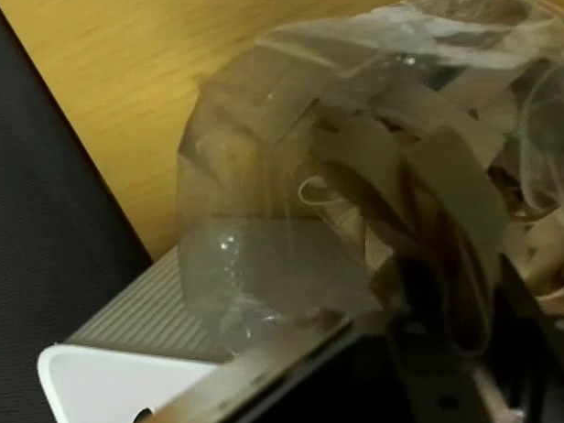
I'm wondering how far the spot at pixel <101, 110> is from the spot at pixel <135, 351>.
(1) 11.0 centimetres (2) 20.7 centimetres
2
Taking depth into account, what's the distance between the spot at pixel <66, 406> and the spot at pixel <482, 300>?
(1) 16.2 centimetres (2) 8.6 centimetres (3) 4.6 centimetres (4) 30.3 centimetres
4
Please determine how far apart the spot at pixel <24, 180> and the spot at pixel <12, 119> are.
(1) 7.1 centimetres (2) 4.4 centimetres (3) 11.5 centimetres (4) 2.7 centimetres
2
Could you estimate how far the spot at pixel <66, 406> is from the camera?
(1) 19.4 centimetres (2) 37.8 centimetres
2
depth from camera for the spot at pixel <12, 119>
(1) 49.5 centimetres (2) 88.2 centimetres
1
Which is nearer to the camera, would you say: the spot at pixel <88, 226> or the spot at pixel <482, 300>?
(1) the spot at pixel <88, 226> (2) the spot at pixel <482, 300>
2
